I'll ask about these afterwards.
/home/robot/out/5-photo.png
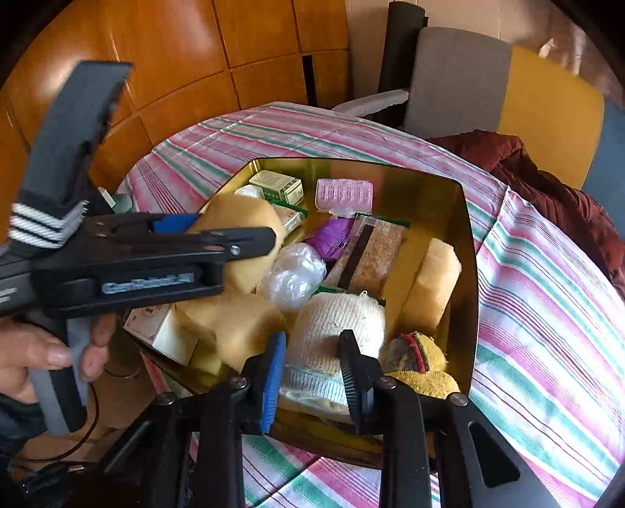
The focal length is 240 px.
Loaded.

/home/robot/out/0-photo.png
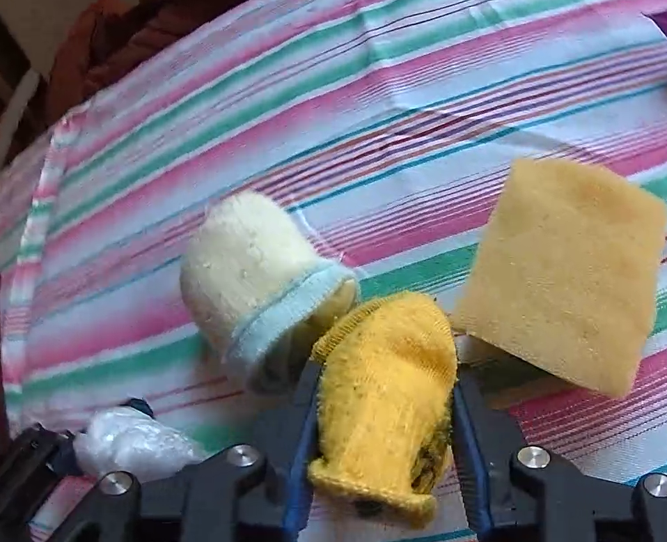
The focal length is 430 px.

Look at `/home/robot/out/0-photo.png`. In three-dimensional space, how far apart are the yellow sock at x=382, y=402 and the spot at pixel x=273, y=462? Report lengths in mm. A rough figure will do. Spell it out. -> Twenty-seven millimetres
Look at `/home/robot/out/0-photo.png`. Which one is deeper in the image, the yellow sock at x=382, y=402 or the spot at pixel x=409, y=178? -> The spot at pixel x=409, y=178
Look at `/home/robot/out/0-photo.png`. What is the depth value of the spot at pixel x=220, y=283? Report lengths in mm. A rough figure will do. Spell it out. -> One hundred forty-eight millimetres
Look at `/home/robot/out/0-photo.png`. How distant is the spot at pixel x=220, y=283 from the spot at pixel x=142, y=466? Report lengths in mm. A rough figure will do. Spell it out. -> Seventy-nine millimetres
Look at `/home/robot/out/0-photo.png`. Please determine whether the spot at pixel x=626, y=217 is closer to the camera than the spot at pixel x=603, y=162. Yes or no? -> Yes
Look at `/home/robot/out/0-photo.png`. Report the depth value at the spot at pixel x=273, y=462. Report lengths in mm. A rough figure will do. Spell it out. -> Eighty millimetres
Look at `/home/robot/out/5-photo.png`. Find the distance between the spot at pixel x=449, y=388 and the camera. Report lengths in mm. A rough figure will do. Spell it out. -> One hundred eight millimetres
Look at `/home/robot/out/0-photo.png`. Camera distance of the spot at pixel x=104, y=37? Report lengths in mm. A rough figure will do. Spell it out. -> Four hundred seventy-three millimetres
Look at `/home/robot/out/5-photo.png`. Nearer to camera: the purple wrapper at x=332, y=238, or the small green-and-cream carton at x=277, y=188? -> The purple wrapper
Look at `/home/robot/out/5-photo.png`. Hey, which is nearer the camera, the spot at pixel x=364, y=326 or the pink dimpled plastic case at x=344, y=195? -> The spot at pixel x=364, y=326
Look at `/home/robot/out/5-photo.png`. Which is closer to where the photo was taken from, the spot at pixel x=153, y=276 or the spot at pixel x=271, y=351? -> The spot at pixel x=153, y=276
